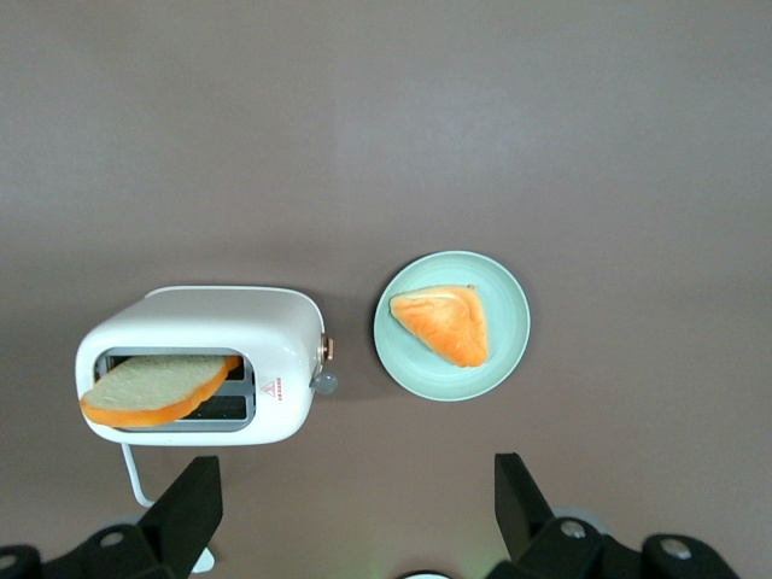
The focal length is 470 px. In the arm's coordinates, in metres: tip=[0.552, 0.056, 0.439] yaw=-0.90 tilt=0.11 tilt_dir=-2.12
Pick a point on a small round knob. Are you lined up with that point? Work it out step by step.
Small round knob: at (327, 349)
Going straight down, the gripper lands at: (371, 253)
Gap right in the image ≈ -0.058 m
Gap up in the image ≈ -0.111 m
Image right, in the arm's axes = (cos(yaw), sin(yaw)) = (cos(-0.90), sin(-0.90)) = (0.622, -0.783)
Image up, in the arm's axes = (-sin(yaw), cos(yaw)) = (0.783, 0.622)
Move = gap right × image right + gap up × image up = -0.058 × (0.622, -0.783) + (-0.111) × (0.783, 0.622) = (-0.123, -0.024) m
New position = tip + move = (0.552, 0.056) + (-0.123, -0.024) = (0.429, 0.032) m
Length of the move = √((-0.123)² + (-0.024)²) = 0.125 m
Lined up (within 0.02 m)? 0.125 ≥ 0.02, so no
